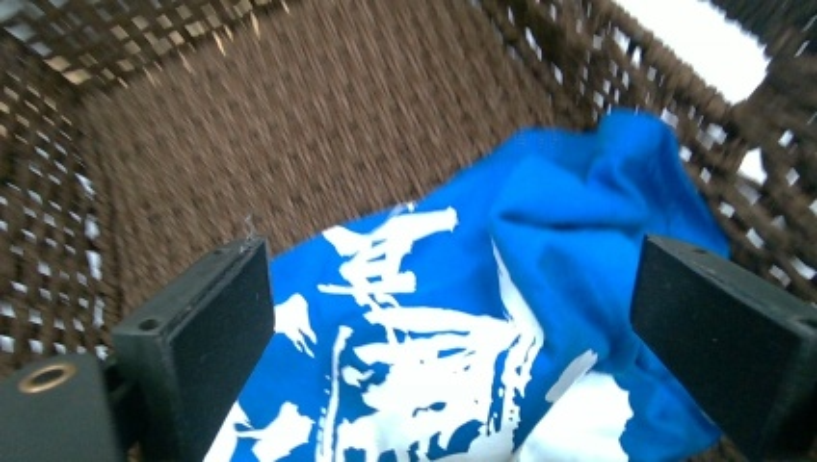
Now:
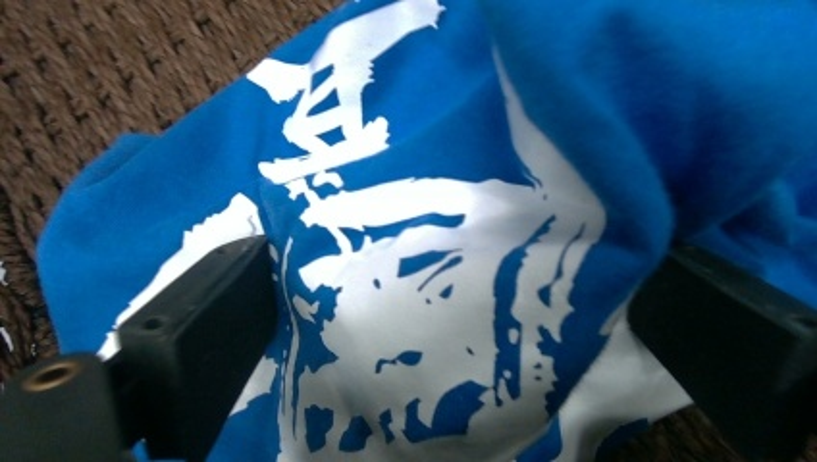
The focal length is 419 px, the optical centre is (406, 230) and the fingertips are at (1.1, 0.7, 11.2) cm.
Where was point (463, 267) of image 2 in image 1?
[475, 356]
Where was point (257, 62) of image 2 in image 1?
[329, 227]
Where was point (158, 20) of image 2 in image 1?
[266, 194]
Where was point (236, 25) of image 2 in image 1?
[317, 204]
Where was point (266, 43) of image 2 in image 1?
[336, 216]
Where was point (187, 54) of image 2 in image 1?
[281, 217]
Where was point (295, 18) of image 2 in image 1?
[357, 204]
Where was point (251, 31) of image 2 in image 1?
[327, 208]
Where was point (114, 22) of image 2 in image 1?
[235, 192]
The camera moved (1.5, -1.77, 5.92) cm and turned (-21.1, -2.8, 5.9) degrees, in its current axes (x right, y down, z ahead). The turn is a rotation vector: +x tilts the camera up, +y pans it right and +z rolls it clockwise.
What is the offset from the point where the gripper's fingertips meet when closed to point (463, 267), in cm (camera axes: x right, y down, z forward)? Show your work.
In image 1: (475, 356)
Lens distortion: small
Corrected for the turn = (475, 356) rotated by (21.1, 2.8, -5.9) degrees = (498, 190)
Shift in y = 190 − 267 = -77 px
Pixels from centre = 190 − 230 = -40 px
Depth = (focal length × move down − pixels from centre × move ahead) ÷ shift = (419 × (-1.77) − (-40) × 5.92) ÷ (-77) = (-741.63 − (-236.8)) ÷ (-77) = -504.83 ÷ (-77) = 6.6 cm
Right of the camera = (x − centre x) × depth ÷ focal length = (463 − 406) × 6.6 ÷ 419 = 0.9 cm
Down from the camera = (y − centre y) × depth ÷ focal length = (267 − 230) × 6.6 ÷ 419 = 0.6 cm
From the fingertips = (right, down, depth) − fingertips = (0.9, 0.6, 6.6) − (1.1, 0.7, 11.2) = (-0.2, -0.1, -4.6) cm
If I closed now, would that point be between the fingertips? maybe
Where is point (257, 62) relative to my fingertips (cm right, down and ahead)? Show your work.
In image 1: (329, 227)
Lens distortion: small
Corrected for the turn = (329, 227) rotated by (21.1, 2.8, -5.9) degrees = (337, 74)
Shift in x = 337 − 257 = 80 px
Pixels from centre = 337 − 406 = -69 px
Depth = (focal length × move right − pixels from centre × move ahead) ÷ shift = (419 × 1.5 − (-69) × 5.92) ÷ 80 = (628.5 − (-408.48)) ÷ 80 = 1036.98 ÷ 80 = 13.0 cm
Right of the camera = (x − centre x) × depth ÷ focal length = (257 − 406) × 13.0 ÷ 419 = -4.6 cm
Down from the camera = (y − centre y) × depth ÷ focal length = (62 − 230) × 13.0 ÷ 419 = -5.2 cm
From the fingertips = (right, down, depth) − fingertips = (-4.6, -5.2, 13.0) − (1.1, 0.7, 11.2) = (-5.7, -5.9, 1.8) cm
If I closed now, would that point be between the fingertips? no
